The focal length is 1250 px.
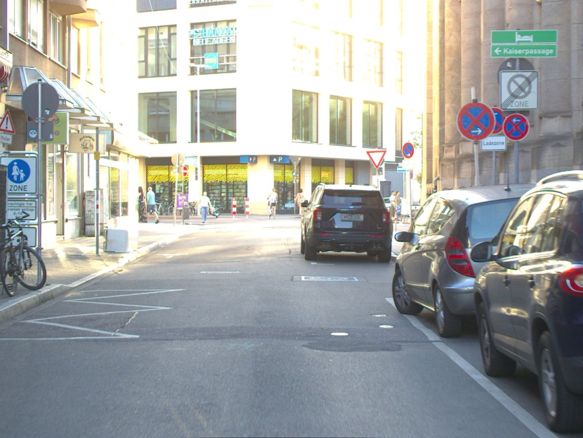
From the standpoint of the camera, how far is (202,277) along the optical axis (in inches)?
896

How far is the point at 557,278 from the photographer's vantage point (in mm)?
7998

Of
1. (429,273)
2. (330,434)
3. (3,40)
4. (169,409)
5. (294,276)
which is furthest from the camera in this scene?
(3,40)

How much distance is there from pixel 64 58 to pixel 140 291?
16880mm

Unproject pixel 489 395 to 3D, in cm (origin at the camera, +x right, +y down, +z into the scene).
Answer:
(155, 137, 978)

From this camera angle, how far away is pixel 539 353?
8982 mm

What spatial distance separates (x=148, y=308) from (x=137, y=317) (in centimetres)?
109

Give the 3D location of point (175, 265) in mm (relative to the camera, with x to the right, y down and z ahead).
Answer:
(-2495, 984, 26717)

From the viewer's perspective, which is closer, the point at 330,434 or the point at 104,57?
the point at 330,434

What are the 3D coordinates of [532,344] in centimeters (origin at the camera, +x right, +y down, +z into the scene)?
(177, 91, 922)

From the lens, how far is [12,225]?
17.4 meters

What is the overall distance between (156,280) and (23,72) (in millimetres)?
8933

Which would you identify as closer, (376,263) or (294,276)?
(294,276)

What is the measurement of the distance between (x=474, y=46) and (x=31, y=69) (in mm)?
12162

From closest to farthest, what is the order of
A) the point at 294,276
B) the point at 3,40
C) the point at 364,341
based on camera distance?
1. the point at 364,341
2. the point at 294,276
3. the point at 3,40

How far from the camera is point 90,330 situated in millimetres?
14120

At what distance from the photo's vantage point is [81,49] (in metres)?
37.1

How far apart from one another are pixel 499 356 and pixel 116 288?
10.6 meters

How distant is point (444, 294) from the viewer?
14.0 m

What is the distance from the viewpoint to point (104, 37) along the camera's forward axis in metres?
42.6

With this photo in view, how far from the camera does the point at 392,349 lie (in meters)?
12.5

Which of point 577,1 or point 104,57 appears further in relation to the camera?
point 104,57

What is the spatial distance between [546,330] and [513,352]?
49.2 inches
